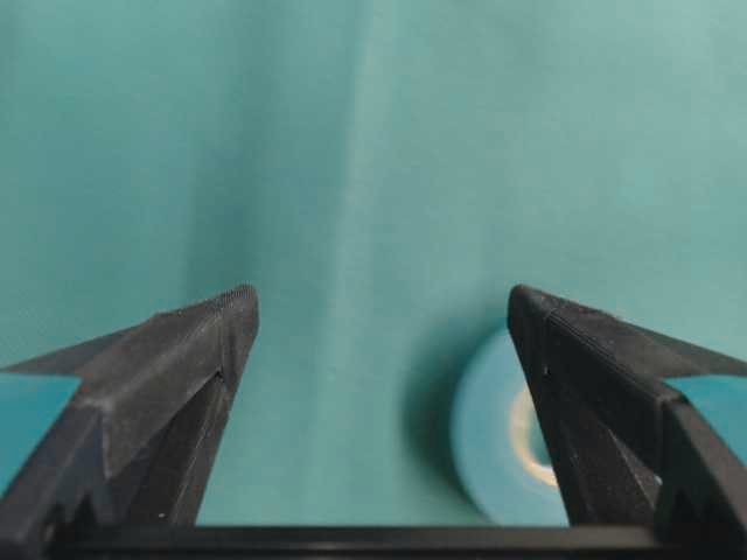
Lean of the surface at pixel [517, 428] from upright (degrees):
85°
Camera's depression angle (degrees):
77°
